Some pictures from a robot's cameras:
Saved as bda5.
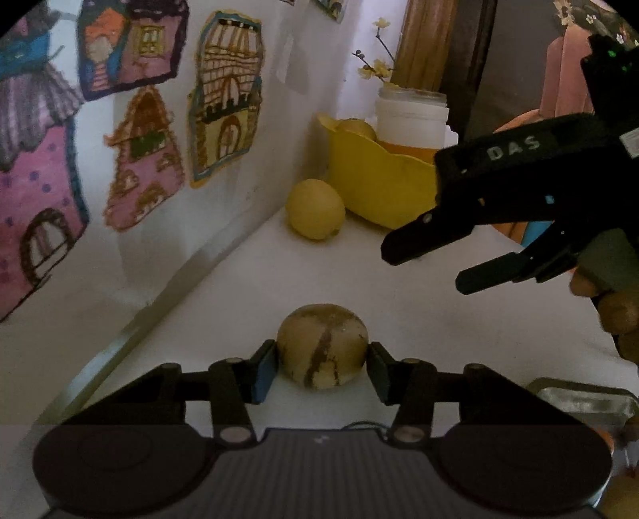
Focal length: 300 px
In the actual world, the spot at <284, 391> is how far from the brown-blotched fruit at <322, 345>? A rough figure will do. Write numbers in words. Four centimetres.
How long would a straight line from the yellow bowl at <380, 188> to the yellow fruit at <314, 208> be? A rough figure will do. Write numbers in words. Seven centimetres.
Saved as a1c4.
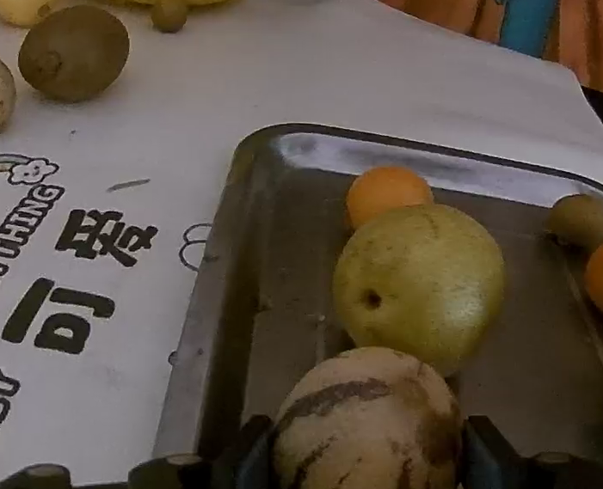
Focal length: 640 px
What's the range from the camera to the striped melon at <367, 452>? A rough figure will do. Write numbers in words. Thirteen centimetres.
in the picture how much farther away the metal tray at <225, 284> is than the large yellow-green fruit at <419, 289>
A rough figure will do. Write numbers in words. Three centimetres.
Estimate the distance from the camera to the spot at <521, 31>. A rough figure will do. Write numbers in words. Seventy-nine centimetres.
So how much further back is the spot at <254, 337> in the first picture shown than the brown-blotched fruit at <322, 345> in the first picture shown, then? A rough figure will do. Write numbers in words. Three centimetres.
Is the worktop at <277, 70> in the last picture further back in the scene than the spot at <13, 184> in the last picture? Yes.
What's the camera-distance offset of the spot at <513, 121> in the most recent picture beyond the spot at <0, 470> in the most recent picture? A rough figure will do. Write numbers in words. Twenty-six centimetres.
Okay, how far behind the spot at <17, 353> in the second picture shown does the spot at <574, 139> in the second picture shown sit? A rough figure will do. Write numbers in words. Twenty-three centimetres.
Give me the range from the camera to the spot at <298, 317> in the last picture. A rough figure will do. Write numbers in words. Twenty-two centimetres.
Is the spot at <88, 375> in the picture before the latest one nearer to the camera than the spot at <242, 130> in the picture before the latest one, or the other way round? The spot at <88, 375> in the picture before the latest one.
